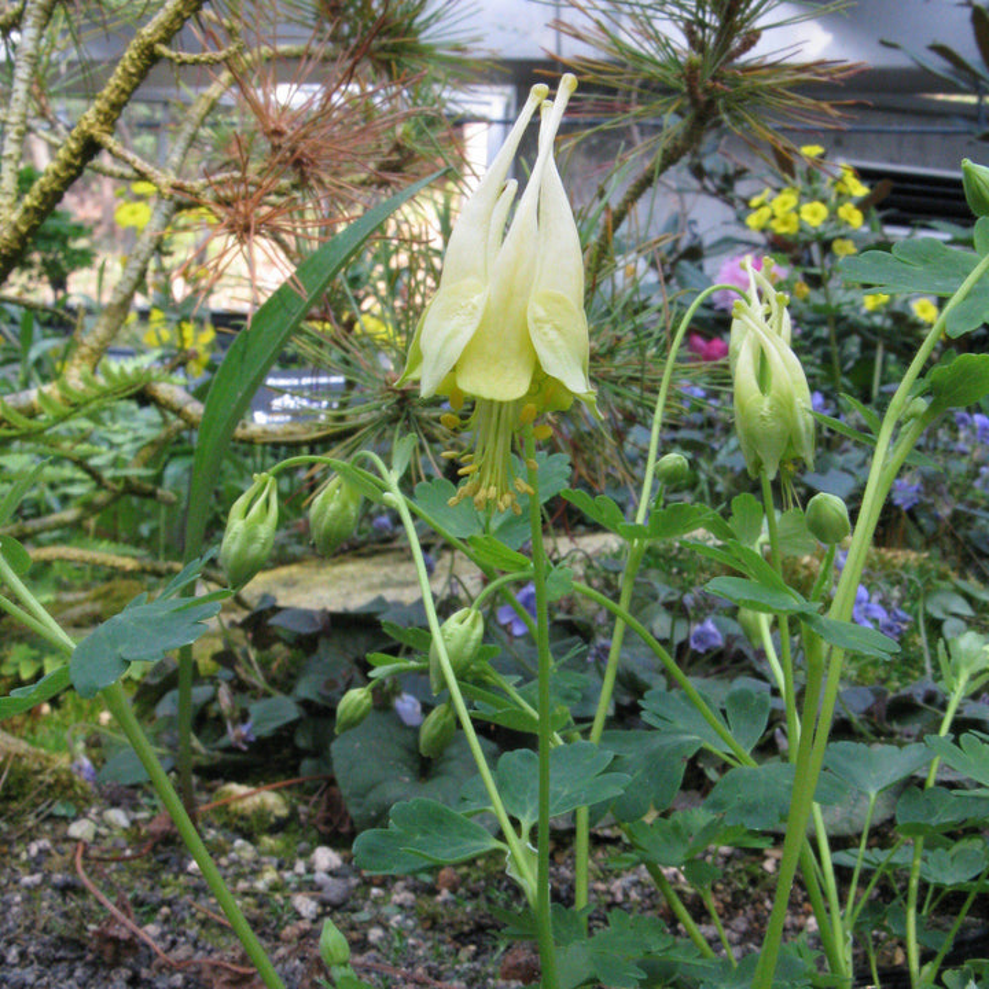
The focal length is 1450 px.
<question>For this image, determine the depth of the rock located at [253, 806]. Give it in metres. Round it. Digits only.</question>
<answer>0.30</answer>
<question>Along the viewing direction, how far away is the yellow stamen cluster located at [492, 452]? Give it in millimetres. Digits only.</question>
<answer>165</answer>
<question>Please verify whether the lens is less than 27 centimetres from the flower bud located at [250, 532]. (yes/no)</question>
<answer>Yes.</answer>
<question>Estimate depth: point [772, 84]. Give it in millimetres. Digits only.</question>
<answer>312</answer>
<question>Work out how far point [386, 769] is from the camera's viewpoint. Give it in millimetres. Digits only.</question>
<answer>272</answer>
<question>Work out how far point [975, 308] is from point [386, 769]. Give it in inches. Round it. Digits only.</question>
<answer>6</answer>
